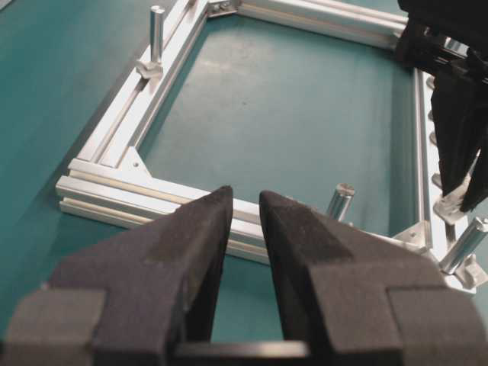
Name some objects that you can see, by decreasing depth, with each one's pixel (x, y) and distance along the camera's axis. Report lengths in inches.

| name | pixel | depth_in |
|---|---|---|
| metal cylindrical peg | [157, 13] | 16.3 |
| silver aluminum frame | [107, 181] | 14.3 |
| metal cylindrical peg | [341, 201] | 12.1 |
| metal cylindrical peg | [477, 229] | 11.8 |

